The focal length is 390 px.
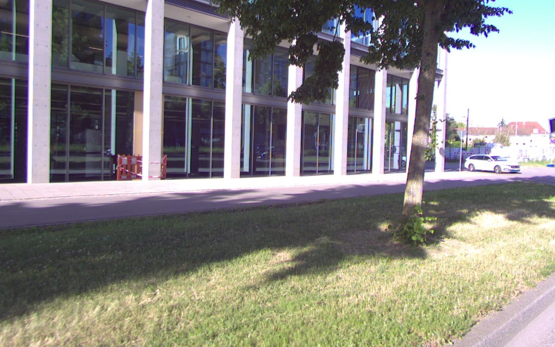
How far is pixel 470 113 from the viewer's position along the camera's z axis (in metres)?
68.2

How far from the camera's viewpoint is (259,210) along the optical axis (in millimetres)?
9034

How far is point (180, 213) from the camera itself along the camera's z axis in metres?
8.62

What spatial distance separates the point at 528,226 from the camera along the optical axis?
740 cm

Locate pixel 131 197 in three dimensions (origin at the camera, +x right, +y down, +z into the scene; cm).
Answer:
(-379, 59, 1014)

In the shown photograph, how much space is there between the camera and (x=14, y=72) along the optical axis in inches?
506

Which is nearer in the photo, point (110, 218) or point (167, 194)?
point (110, 218)

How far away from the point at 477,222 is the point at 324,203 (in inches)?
139

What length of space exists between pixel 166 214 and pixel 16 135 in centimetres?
853

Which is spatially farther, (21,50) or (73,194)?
(21,50)

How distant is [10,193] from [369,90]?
71.5 ft

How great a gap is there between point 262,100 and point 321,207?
1193cm

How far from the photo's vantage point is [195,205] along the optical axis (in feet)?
31.2

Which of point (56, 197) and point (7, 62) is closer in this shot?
point (56, 197)

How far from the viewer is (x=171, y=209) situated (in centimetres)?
873

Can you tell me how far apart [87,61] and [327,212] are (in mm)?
23115

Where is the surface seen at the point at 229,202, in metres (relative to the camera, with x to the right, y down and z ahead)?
(-1.23, 0.72, 10.14)

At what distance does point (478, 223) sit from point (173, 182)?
9556 mm

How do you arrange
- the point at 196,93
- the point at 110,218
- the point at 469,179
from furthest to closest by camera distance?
the point at 469,179 → the point at 196,93 → the point at 110,218

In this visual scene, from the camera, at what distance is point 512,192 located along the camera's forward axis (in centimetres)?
1332

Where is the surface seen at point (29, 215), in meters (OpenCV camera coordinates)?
(-4.75, 0.77, 7.45)

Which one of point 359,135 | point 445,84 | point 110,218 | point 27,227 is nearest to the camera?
point 27,227

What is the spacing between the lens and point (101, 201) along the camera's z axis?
9238mm
